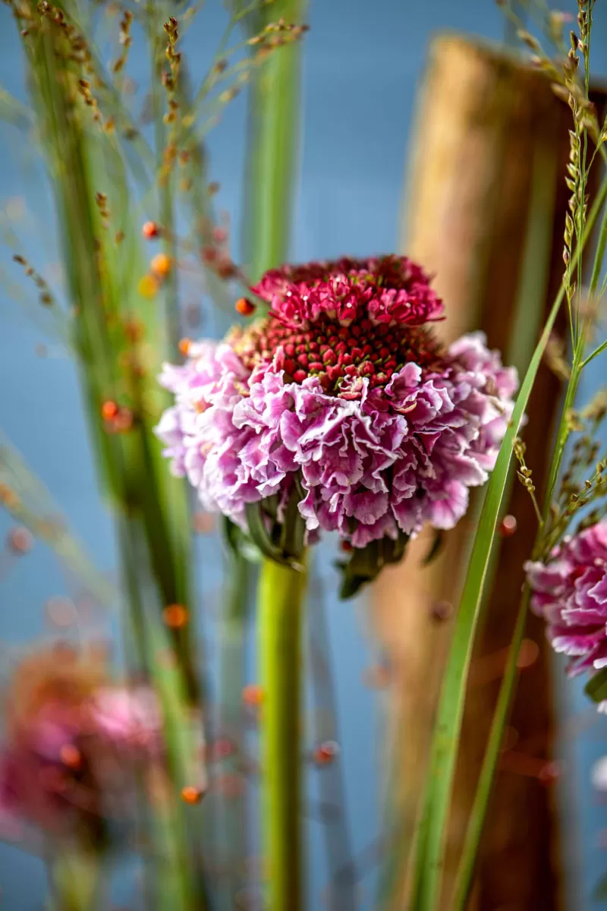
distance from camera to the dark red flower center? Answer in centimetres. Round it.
20 centimetres
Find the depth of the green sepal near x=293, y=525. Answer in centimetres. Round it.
21 centimetres
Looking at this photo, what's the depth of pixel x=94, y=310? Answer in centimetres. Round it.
25 centimetres
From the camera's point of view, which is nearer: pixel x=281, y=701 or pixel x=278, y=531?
pixel x=278, y=531
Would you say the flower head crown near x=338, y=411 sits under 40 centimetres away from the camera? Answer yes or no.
yes
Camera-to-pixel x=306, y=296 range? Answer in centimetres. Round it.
20 centimetres
